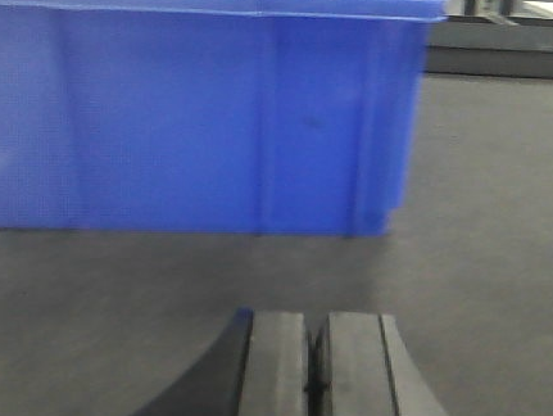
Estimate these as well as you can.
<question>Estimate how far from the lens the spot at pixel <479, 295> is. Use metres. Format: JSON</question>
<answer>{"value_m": 0.394}</answer>
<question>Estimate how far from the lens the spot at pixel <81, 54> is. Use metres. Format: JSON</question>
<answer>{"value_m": 0.396}</answer>
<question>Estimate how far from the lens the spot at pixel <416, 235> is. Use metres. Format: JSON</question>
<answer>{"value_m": 0.471}</answer>
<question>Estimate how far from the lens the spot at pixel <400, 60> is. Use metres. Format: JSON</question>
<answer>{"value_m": 0.408}</answer>
